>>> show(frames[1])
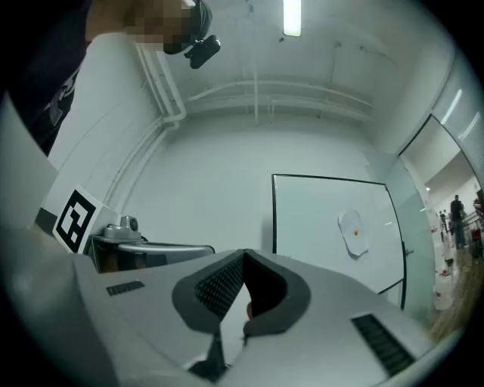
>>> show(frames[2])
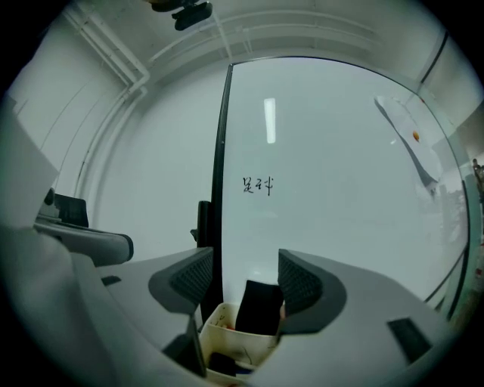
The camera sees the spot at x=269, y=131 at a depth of 19.7 centimeters.
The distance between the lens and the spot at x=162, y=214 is 59.9 centimeters.
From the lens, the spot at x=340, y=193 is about 14.3 centimeters away.
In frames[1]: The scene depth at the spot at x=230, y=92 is 154.2 centimeters.
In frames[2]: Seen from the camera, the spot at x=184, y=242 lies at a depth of 51.3 centimeters.
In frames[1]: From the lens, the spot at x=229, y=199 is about 109.3 centimeters away.
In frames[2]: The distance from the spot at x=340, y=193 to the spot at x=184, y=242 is 63.3 centimeters.
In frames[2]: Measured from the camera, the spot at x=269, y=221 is 16.0 centimeters away.
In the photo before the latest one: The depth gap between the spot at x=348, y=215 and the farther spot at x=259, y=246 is 26.6 centimeters.
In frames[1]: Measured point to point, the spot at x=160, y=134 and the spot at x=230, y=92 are 131.6 centimeters apart.
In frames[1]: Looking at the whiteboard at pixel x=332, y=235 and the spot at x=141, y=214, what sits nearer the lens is the whiteboard at pixel x=332, y=235.
